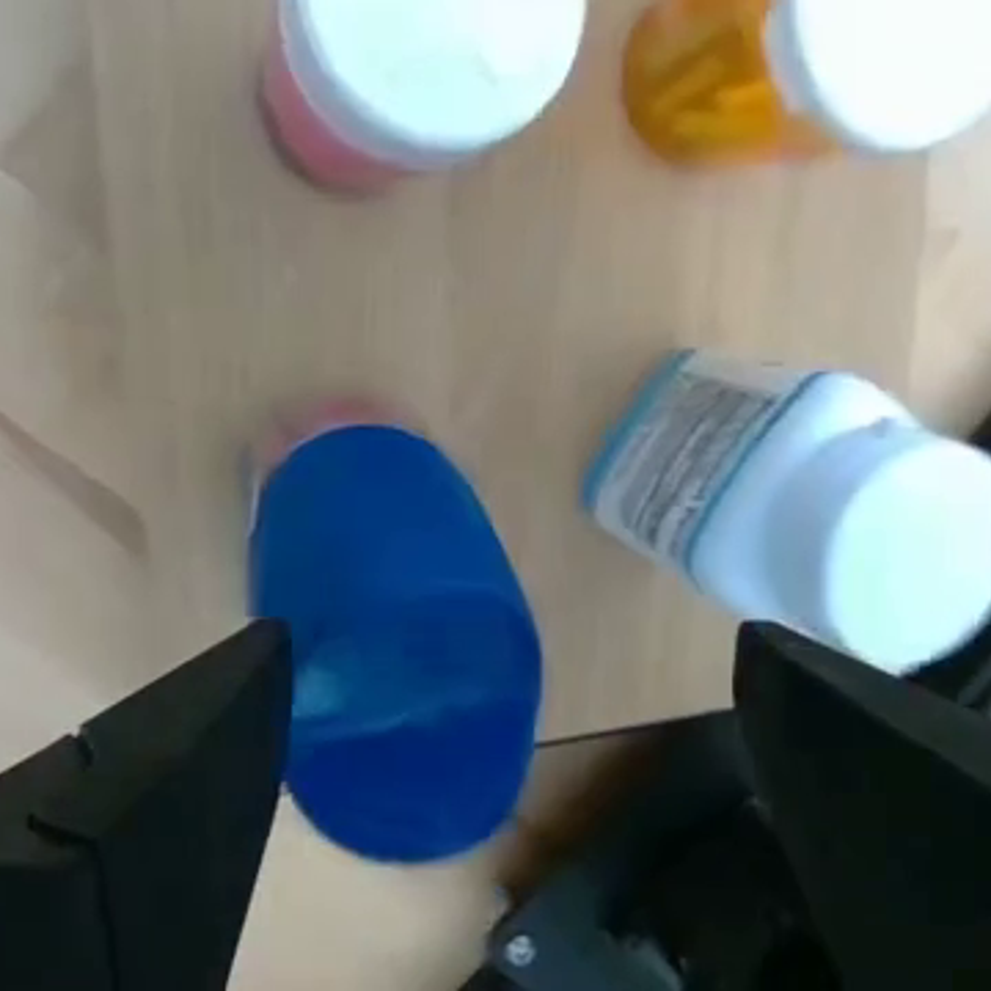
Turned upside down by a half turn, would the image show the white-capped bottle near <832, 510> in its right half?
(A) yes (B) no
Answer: (B) no
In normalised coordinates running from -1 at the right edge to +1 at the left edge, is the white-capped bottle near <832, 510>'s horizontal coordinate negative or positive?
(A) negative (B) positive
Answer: (A) negative
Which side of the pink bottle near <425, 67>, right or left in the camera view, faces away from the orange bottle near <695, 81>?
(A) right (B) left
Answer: (B) left
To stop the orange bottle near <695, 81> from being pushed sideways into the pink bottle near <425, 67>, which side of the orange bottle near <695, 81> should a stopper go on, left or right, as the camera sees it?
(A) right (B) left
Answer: (B) left
